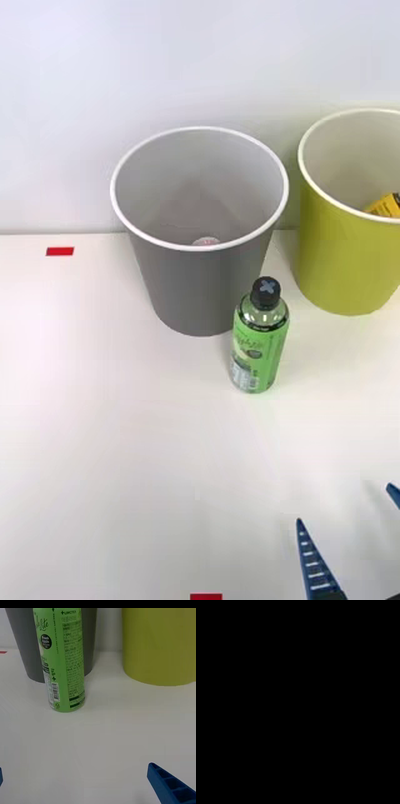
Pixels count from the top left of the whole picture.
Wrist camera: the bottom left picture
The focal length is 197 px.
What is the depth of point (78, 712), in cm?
32.3
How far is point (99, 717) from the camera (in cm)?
30.9
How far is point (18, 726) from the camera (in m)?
0.304
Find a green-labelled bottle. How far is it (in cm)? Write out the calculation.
Location: (60, 648)
Edges: (36, 634), (82, 630)
Size in the image = sqrt((82 - 36)^2 + (634 - 630)^2) = 46 px
Real size ≈ 6.2 cm
Distance = focal length * real size / size in the image = 197 * 6.2 / 46 = 26.6 cm
